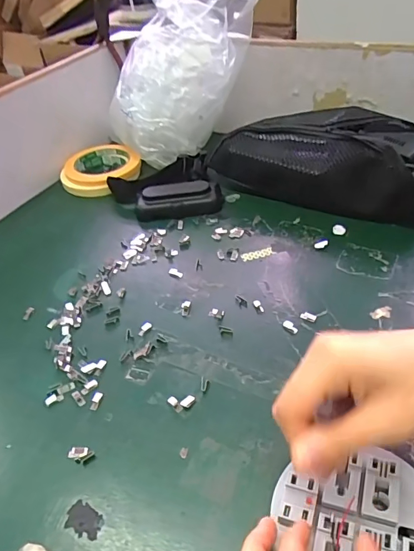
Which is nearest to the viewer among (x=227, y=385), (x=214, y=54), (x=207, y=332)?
(x=227, y=385)

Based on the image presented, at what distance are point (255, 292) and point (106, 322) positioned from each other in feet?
0.483

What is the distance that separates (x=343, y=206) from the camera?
0.501 m

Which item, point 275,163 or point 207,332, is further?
point 275,163

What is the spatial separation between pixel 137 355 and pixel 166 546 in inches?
6.40

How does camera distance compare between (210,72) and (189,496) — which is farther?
(210,72)

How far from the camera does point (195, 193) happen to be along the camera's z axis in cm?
54.4

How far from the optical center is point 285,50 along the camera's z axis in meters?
0.583

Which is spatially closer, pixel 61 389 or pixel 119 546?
pixel 119 546

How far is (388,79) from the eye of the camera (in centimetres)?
53.9

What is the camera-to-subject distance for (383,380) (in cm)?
21.9

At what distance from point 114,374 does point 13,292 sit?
17.4cm

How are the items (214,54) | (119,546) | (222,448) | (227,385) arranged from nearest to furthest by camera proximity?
(119,546)
(222,448)
(227,385)
(214,54)

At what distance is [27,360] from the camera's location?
40.3 cm

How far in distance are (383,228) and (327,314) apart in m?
0.147

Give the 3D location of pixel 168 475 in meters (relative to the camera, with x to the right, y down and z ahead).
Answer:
(-0.027, 0.143, 0.310)

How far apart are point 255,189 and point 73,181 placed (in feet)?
0.820

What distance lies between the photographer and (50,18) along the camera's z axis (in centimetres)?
189.7

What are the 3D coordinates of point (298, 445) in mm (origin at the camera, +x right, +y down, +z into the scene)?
(45, 84, 211)

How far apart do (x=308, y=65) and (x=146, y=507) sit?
1.773 ft

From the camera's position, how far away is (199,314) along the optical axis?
423 millimetres

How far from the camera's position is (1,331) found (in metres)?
0.440

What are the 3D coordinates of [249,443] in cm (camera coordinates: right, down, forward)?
(3.1, 12.5, 32.1)
